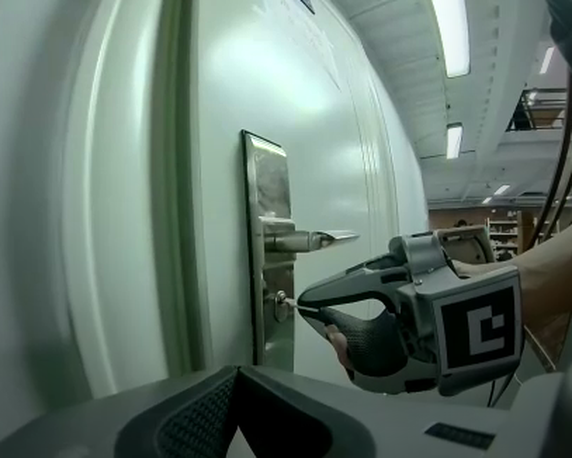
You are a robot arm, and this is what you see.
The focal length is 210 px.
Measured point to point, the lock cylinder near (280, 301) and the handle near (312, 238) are 0.081 m apart.
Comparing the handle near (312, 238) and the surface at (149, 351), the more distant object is the handle near (312, 238).
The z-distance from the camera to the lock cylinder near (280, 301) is 0.235 m.
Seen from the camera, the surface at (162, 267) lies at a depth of 0.154 m.
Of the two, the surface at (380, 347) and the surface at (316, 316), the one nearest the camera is the surface at (380, 347).
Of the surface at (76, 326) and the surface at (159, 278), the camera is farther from the surface at (159, 278).
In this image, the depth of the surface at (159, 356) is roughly 0.140 m.
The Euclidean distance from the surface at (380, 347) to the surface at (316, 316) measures 0.067 m.
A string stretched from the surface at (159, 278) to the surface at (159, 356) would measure 0.071 m.
